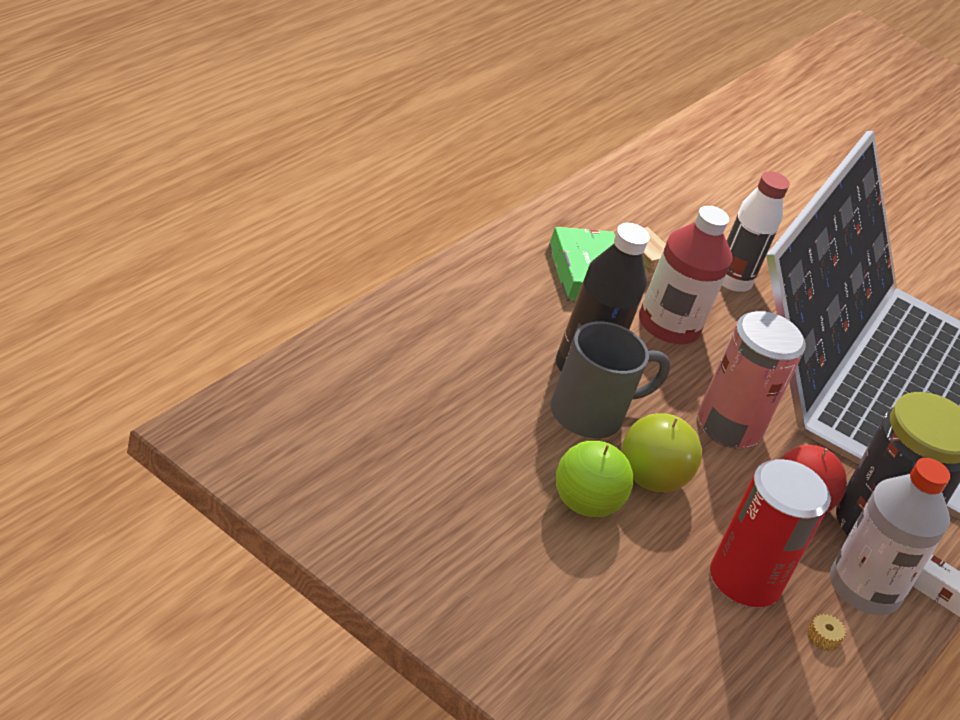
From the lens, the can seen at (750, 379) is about 1.56 metres away.
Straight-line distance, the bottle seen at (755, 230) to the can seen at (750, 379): 0.26 metres.
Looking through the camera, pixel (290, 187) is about 2.82 metres away.
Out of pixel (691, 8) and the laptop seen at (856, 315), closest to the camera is the laptop seen at (856, 315).
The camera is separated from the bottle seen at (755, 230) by 1.76 metres.
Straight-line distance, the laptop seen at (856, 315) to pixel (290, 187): 1.29 metres.
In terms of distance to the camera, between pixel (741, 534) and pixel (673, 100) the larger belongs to pixel (673, 100).
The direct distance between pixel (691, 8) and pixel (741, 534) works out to 2.41 metres.
